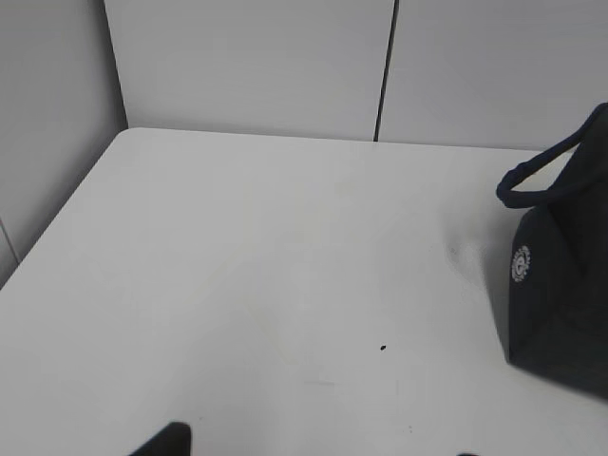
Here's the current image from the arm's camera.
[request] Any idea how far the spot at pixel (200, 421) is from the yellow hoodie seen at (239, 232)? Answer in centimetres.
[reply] I don't see any yellow hoodie in this image.
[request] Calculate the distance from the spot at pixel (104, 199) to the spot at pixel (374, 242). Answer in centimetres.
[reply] Roughly 32 cm
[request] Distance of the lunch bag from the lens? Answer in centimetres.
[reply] Roughly 36 cm
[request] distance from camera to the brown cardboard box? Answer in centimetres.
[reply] I don't see the brown cardboard box anywhere in the frame.
